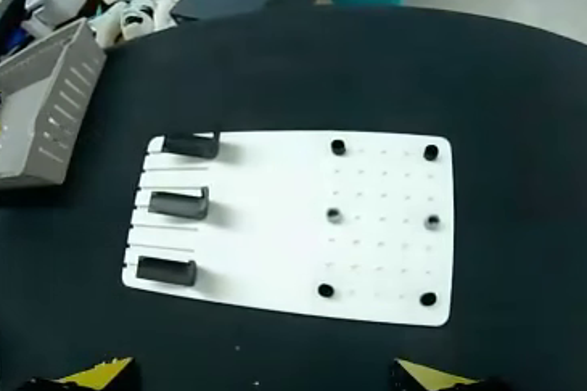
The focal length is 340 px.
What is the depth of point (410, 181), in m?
0.259
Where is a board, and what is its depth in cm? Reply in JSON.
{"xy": [291, 224], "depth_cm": 28.1}
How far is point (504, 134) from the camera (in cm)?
24.8
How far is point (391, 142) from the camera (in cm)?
27.0
